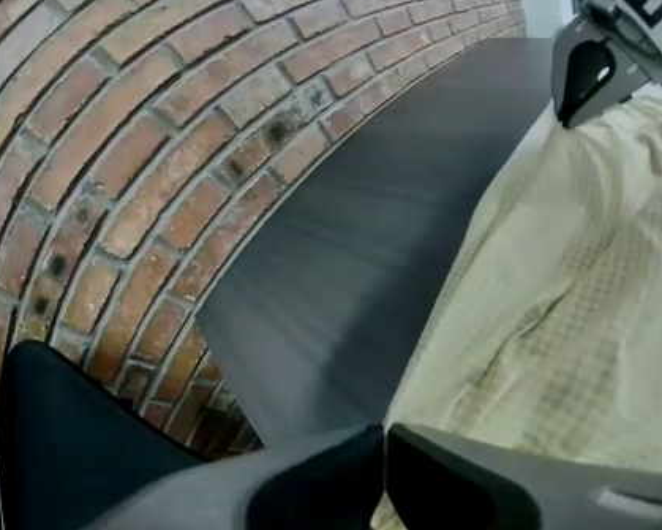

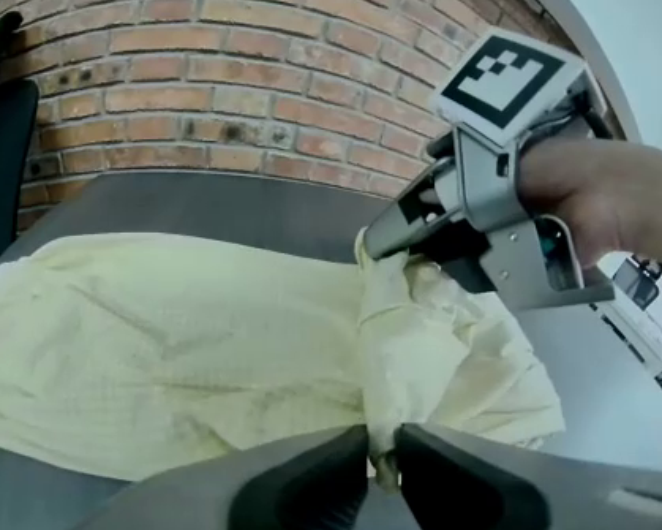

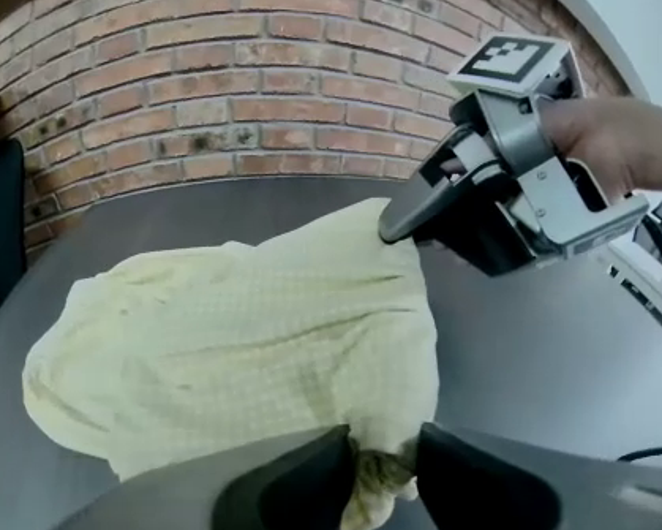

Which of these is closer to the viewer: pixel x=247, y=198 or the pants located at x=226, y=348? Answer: the pants located at x=226, y=348
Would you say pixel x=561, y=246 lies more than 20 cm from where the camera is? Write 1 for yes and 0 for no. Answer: 0
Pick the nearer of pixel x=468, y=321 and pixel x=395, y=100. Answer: pixel x=468, y=321
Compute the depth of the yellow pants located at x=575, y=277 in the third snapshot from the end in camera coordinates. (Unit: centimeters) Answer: about 11 cm
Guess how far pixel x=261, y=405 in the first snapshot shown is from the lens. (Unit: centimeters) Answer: about 20 cm
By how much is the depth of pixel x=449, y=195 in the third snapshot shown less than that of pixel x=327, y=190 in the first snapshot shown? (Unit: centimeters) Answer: 20 cm
